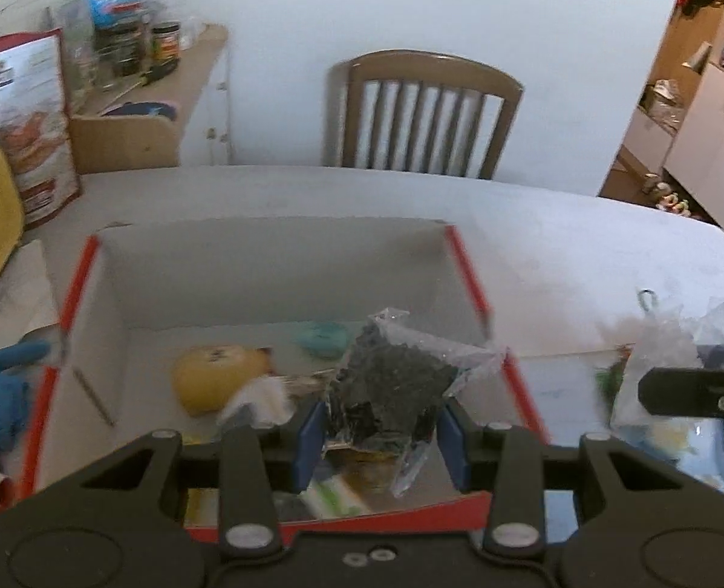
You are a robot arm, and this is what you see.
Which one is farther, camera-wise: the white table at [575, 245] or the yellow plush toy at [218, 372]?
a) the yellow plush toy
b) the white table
b)
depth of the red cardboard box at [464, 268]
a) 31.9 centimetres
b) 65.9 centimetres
a)
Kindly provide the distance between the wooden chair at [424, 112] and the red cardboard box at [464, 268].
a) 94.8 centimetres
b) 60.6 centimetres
a)
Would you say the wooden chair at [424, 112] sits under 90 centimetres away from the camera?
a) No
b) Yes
a)
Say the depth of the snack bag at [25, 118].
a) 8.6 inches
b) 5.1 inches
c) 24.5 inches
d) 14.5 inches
d)
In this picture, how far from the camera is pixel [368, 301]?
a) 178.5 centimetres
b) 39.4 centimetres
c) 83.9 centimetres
b)
